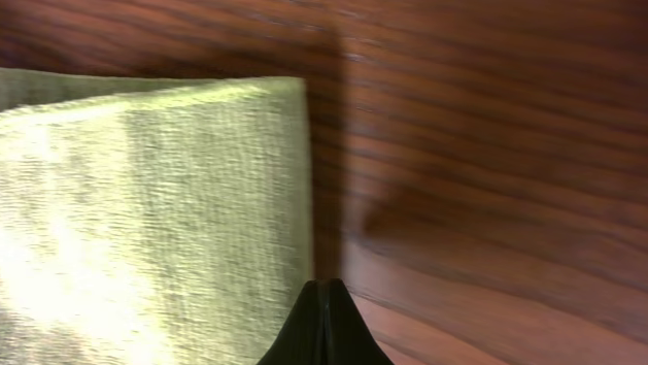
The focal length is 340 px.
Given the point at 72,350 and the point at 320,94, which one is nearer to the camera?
the point at 320,94

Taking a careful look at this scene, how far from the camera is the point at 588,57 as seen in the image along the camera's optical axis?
0.298 ft

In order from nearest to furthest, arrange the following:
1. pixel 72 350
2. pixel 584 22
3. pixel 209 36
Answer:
pixel 584 22
pixel 209 36
pixel 72 350

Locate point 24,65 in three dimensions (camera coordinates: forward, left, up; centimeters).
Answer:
(13.0, 11.9, 4.6)

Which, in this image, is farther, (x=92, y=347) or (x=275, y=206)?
(x=92, y=347)

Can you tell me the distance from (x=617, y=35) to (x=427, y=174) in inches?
2.37

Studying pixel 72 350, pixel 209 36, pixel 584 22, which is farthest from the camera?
pixel 72 350

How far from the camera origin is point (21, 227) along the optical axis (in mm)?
128

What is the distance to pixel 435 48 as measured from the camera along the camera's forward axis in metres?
0.098

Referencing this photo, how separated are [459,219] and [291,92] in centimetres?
6.6

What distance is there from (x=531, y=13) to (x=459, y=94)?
2.7 centimetres

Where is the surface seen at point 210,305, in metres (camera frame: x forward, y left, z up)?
(0.111, 0.038, -0.041)

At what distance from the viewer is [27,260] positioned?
130mm

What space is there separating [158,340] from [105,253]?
37 millimetres

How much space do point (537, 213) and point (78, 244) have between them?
0.157 metres

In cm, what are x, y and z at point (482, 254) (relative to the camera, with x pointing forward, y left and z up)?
(10.8, -5.1, -2.3)

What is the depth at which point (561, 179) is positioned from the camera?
99 mm

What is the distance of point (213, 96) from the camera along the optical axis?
0.324 ft

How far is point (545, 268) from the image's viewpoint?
0.105 metres

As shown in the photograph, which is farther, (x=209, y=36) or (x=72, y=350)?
(x=72, y=350)

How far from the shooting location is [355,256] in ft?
0.385

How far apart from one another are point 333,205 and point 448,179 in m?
0.038

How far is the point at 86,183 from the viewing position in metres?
0.115
